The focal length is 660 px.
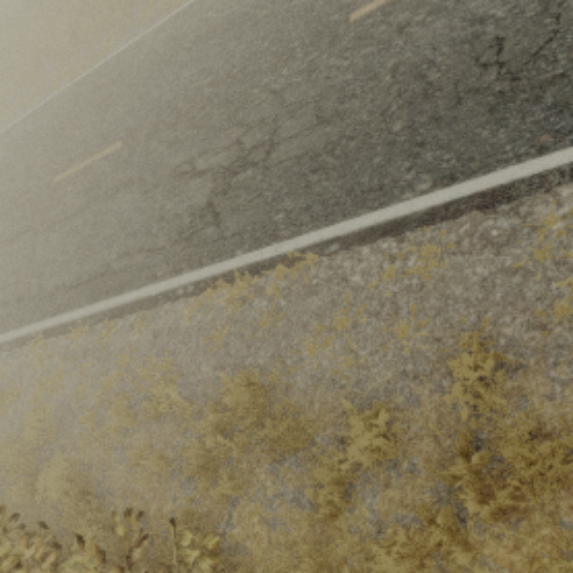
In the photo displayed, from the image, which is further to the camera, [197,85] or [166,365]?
[197,85]

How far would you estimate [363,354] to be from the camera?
23.9 ft

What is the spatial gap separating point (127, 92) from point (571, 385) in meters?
10.9

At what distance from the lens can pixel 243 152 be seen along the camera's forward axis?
32.8ft

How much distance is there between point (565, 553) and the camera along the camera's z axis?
537cm

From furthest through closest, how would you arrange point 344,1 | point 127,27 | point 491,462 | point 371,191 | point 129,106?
point 127,27 > point 129,106 > point 344,1 > point 371,191 > point 491,462

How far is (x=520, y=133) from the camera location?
7.13 m

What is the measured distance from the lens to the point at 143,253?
34.6ft

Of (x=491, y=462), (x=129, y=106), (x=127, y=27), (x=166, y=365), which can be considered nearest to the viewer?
(x=491, y=462)

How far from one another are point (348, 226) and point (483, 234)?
65.3 inches

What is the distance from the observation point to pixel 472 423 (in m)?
5.89

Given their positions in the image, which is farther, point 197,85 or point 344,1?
point 197,85

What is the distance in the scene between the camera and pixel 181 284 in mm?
9636

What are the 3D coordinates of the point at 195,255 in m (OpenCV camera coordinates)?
(-1.38, -0.46, 9.68)

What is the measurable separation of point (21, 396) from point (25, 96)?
10450mm

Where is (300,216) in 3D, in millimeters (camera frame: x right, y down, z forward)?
(153, -921, 8645)

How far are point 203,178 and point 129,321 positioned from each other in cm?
253

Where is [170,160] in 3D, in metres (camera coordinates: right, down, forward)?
(-2.03, -2.17, 11.20)

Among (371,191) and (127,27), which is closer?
(371,191)

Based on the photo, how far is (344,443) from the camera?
6929 millimetres

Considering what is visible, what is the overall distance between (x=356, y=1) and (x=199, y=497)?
734cm

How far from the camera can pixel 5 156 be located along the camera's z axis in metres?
16.7

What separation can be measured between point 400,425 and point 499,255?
1.97 m
